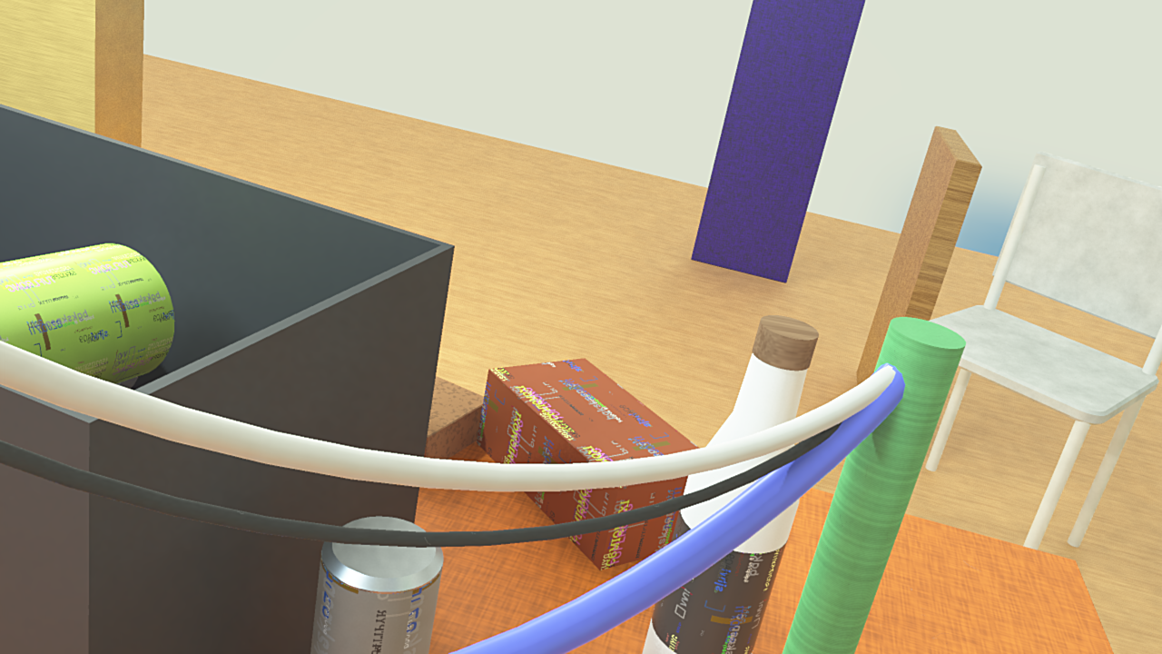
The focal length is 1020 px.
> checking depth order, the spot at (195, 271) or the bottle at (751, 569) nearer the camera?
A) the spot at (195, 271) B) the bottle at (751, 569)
B) the bottle at (751, 569)
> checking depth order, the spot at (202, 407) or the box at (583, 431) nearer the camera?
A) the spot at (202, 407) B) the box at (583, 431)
A) the spot at (202, 407)
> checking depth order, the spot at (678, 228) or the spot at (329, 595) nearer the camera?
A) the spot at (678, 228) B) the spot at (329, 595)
B) the spot at (329, 595)
